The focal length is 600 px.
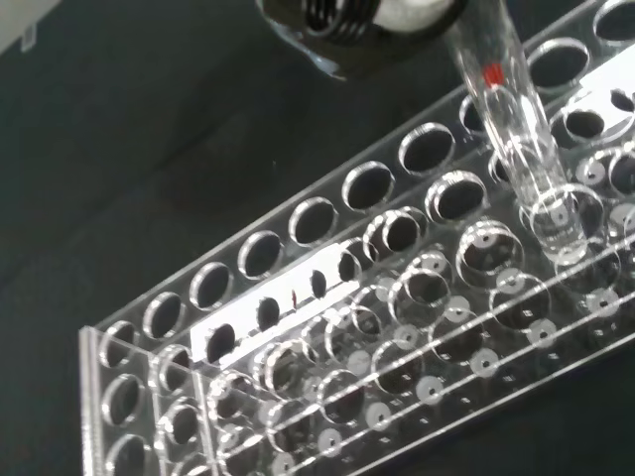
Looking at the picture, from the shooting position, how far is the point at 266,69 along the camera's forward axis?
0.40 meters

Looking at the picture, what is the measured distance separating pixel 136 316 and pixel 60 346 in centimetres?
16.6

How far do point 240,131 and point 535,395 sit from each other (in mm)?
240

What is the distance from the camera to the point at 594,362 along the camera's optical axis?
218 millimetres

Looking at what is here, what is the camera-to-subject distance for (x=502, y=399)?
0.23m

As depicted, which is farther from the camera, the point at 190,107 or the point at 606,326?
the point at 190,107

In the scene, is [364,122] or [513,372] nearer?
[513,372]

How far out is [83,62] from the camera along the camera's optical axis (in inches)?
21.12

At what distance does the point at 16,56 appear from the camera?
62.3 cm

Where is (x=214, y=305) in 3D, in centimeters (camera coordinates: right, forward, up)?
(-3.9, 22.7, -2.5)

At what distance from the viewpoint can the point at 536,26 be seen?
0.30 meters

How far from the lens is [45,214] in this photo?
1.500 ft

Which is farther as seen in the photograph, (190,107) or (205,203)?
(190,107)

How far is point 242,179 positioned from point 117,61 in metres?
0.22

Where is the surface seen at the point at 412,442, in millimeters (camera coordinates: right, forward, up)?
(36, 237, -80)

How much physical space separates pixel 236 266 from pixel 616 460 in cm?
14.6

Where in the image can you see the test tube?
(515, 119)

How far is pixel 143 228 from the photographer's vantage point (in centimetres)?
39.0
